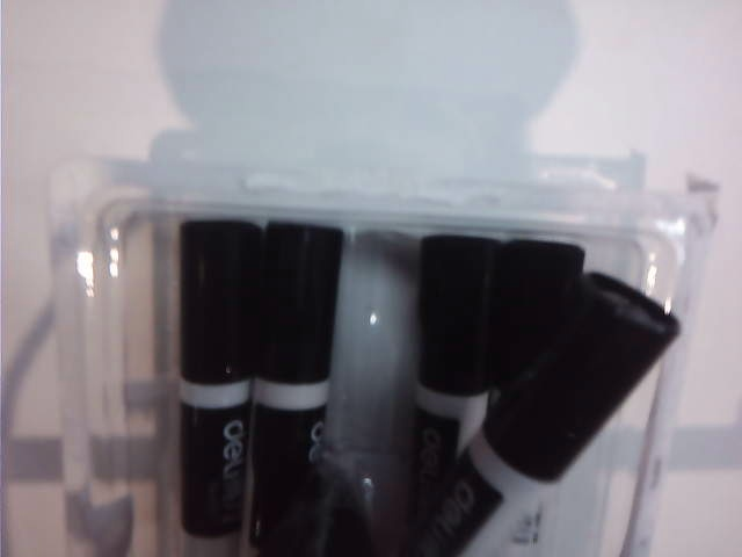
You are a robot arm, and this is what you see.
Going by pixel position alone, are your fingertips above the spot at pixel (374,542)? Yes.
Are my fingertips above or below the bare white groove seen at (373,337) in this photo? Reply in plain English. The fingertips appear below the bare white groove seen at (373,337) in the photo.
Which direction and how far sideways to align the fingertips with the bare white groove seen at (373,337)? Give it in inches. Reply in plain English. 0.3 inches right, more or less.
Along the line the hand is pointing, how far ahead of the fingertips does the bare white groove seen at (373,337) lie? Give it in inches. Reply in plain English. 1.3 inches forward.
